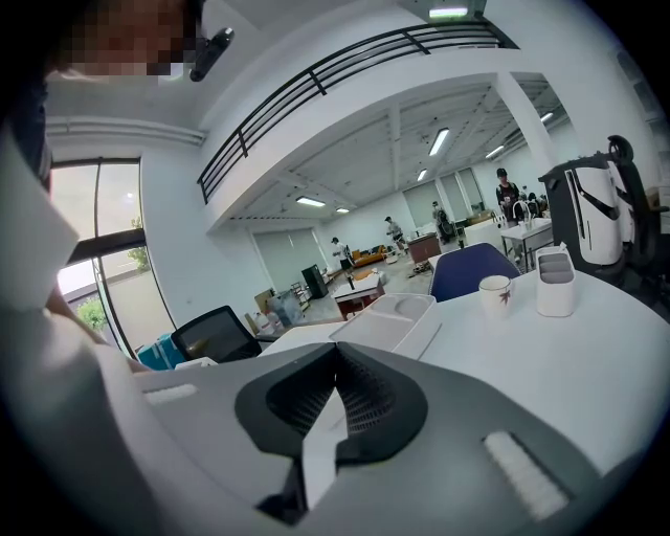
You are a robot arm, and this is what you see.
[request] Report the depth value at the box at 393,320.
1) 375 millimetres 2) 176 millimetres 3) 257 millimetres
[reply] 1
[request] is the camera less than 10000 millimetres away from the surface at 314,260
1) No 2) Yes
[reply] 2
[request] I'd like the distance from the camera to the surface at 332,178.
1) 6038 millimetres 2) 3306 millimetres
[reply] 2
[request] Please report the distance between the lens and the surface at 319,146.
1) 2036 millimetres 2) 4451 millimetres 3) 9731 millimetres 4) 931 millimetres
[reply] 1
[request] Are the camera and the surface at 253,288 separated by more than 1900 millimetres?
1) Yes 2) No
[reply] 1
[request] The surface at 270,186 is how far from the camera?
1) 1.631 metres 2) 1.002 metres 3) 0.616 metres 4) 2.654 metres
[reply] 4
